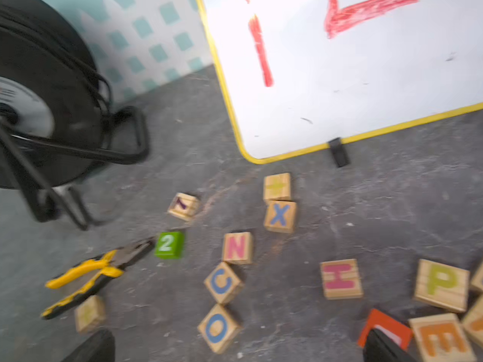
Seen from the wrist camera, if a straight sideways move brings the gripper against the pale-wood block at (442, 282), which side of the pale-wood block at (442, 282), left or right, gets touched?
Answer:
left
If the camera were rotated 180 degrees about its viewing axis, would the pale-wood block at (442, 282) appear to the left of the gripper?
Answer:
yes
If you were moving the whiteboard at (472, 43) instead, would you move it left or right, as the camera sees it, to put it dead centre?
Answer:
left
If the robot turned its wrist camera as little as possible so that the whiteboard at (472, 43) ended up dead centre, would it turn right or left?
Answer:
right
